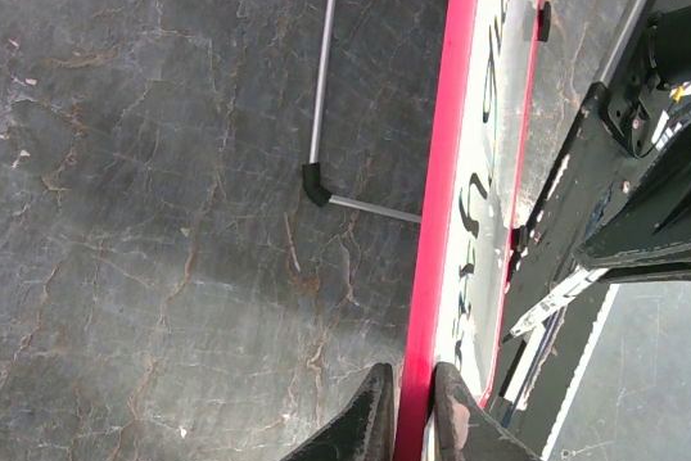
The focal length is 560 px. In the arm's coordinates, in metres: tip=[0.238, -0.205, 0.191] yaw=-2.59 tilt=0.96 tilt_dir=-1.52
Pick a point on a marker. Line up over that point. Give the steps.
Marker: pixel (582, 278)
Going straight down, the gripper lands at: (218, 318)
Offset right in the picture ≈ 0.138 m
Offset up in the picture ≈ 0.022 m
Picture right, in the arm's axes = (cos(yaw), sin(yaw)) = (cos(-2.59), sin(-2.59)) = (-0.852, -0.524)
Picture up, in the arm's axes = (-sin(yaw), cos(yaw)) = (0.524, -0.852)
Move = offset right × picture right + offset up × picture up = 0.138 × (-0.852, -0.524) + 0.022 × (0.524, -0.852) = (-0.106, -0.091) m
Target = tip + move = (0.238, -0.205) + (-0.106, -0.091) = (0.132, -0.296) m
Distance to move = √((-0.106)² + (-0.091)²) = 0.140 m
Already lined up (within 0.02 m)? 0.140 ≥ 0.02, so no
